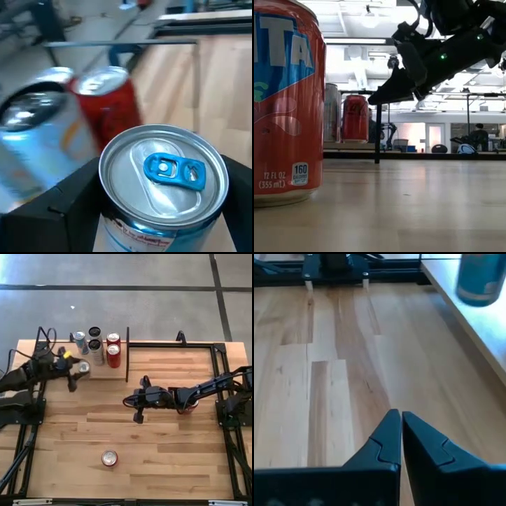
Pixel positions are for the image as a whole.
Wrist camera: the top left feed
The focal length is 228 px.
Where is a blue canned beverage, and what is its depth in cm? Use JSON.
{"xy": [163, 178], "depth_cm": 8.2}
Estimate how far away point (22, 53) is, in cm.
338.1
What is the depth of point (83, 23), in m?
3.862
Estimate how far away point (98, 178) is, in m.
0.086
